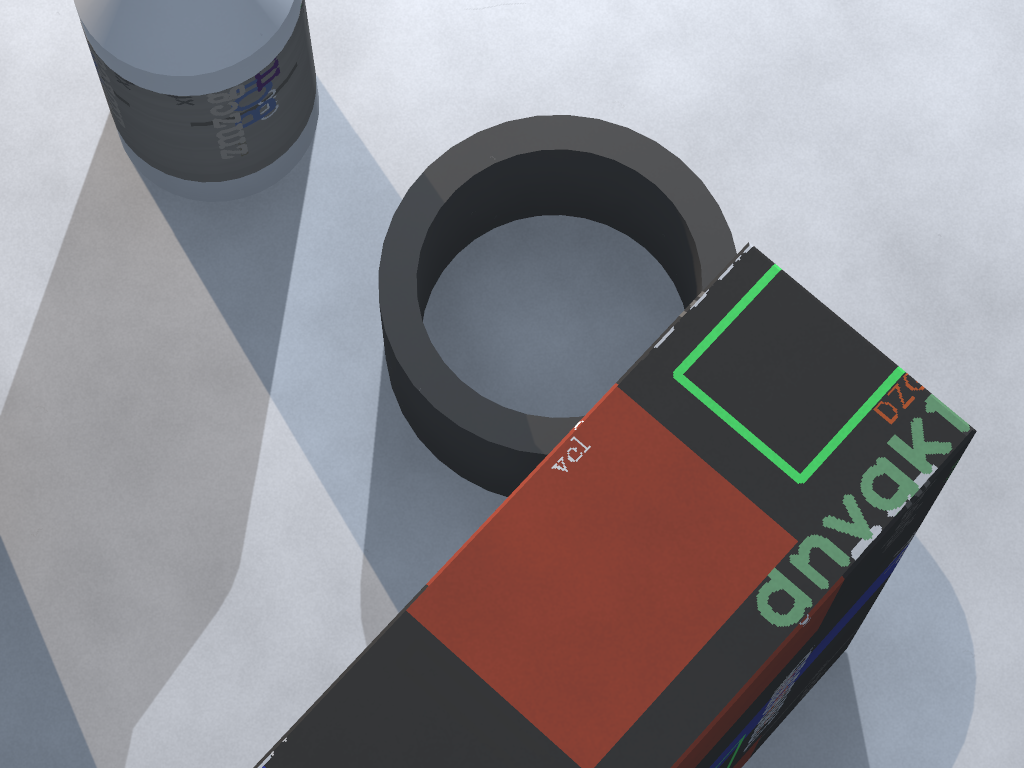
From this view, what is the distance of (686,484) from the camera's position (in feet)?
1.724

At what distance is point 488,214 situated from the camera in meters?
0.748

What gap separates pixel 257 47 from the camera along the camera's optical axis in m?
0.683

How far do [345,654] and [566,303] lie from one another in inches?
4.66

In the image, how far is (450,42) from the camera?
2.555ft

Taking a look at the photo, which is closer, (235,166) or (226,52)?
(226,52)

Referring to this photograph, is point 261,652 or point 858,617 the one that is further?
point 261,652

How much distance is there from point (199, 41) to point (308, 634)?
165 millimetres

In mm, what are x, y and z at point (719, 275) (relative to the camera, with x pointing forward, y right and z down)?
(540, 42, -22)

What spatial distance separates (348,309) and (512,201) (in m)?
0.056

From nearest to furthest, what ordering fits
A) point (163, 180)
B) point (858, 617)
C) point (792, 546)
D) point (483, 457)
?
point (792, 546) < point (858, 617) < point (483, 457) < point (163, 180)

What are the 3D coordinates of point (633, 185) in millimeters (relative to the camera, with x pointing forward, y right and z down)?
(725, 33, -54)

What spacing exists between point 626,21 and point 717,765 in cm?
25.7

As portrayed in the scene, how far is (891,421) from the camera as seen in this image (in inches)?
20.86

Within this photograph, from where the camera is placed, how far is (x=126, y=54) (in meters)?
0.680

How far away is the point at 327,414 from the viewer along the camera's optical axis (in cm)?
74.3

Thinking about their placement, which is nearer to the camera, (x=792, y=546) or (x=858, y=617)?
(x=792, y=546)

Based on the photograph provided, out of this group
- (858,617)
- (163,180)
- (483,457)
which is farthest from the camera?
(163,180)

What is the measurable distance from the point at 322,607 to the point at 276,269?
3.93 inches

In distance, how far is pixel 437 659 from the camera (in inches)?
20.24

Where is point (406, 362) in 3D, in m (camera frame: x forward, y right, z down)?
(0.697, -0.028, -0.006)

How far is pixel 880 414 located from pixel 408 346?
7.76 inches

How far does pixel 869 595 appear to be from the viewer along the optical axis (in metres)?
0.631
